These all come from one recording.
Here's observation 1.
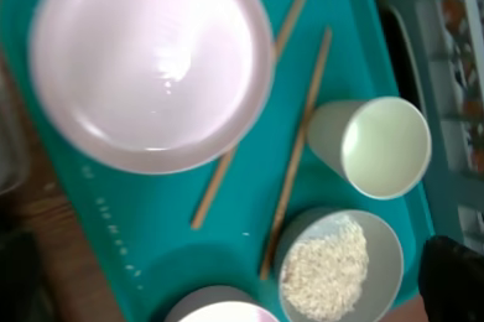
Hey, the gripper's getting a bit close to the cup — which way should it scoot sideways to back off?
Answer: left
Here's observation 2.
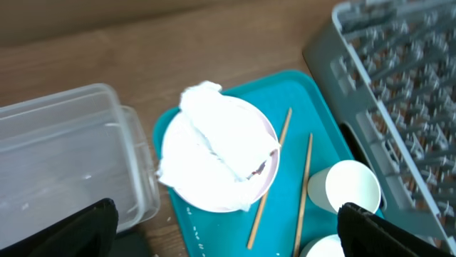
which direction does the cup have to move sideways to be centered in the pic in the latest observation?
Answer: left
